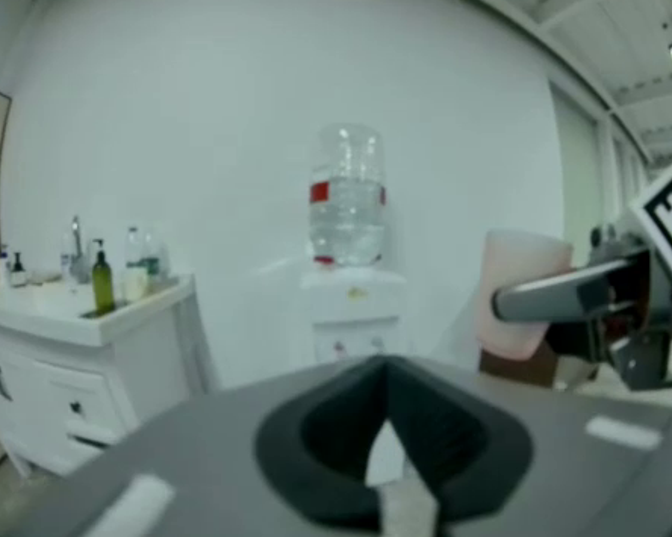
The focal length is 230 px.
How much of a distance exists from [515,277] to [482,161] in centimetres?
128.3

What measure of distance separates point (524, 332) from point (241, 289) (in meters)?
0.910

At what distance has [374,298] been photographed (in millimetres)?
616

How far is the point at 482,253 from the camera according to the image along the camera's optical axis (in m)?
1.085

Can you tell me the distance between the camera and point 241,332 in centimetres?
90.2

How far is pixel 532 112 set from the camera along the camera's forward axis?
106.3 centimetres

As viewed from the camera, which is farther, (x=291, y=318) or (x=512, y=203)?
(x=512, y=203)

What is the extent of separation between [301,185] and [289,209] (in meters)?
0.108

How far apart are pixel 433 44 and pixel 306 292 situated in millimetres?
1506

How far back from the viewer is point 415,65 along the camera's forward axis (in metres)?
0.881

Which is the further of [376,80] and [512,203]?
[512,203]

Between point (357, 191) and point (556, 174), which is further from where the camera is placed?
point (556, 174)

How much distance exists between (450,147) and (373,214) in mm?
734

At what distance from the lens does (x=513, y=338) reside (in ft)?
0.421

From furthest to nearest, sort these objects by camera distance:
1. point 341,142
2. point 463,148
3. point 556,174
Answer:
point 556,174 > point 463,148 > point 341,142

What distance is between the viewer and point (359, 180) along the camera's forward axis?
62.5cm

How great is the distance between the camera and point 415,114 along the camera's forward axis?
3.020ft

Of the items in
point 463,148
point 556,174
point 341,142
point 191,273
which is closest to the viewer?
point 341,142

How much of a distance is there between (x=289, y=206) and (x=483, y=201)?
101.3cm

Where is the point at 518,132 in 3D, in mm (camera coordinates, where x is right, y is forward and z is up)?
(1192, 1052, 912)

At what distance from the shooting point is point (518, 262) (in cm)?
12.4

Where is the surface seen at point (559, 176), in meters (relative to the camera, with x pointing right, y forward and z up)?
(1.746, 1.179, 0.713)

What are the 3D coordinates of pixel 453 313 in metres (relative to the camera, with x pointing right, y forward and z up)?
(0.605, 1.092, -0.253)
